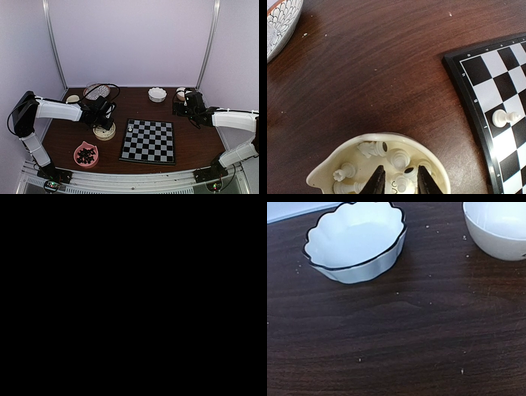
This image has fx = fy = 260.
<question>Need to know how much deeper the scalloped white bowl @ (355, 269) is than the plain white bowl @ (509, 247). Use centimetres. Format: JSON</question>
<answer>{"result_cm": 4.1}</answer>
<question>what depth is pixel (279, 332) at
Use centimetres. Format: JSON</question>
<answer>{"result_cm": 30.5}</answer>
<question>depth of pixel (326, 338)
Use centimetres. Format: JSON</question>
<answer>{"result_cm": 28.7}</answer>
